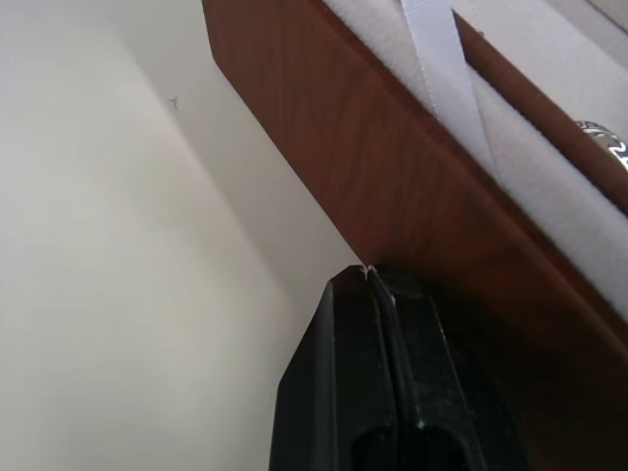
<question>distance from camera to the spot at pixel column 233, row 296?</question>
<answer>10.7 cm, roughly.</answer>
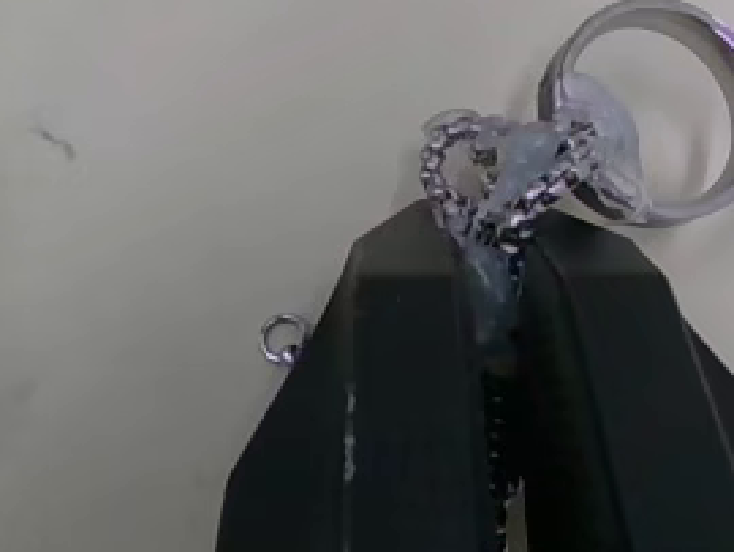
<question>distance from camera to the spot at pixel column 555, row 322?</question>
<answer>8.0 cm, roughly.</answer>
